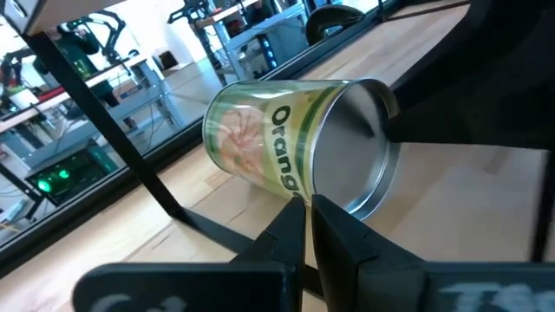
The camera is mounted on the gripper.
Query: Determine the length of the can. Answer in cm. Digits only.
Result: 11.1
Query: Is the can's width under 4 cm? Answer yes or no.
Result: No
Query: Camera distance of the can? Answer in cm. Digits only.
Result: 11.8
